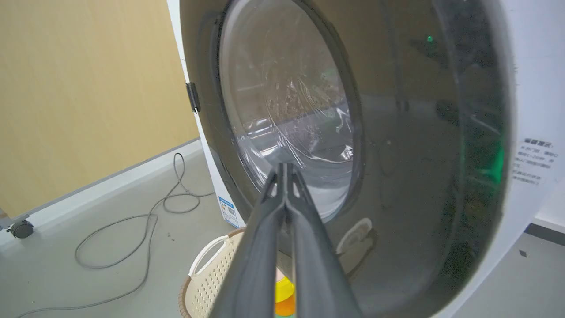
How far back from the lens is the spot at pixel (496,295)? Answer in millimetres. Depth: 506 millimetres.
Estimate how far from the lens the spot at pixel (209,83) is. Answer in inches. It's 15.7 inches away.
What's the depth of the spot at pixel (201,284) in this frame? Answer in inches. Depth: 18.7 inches.
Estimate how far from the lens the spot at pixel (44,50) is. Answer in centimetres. It's 64.4 centimetres away.
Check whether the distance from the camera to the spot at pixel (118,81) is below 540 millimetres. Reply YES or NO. NO.
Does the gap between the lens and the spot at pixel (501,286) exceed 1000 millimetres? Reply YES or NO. NO.
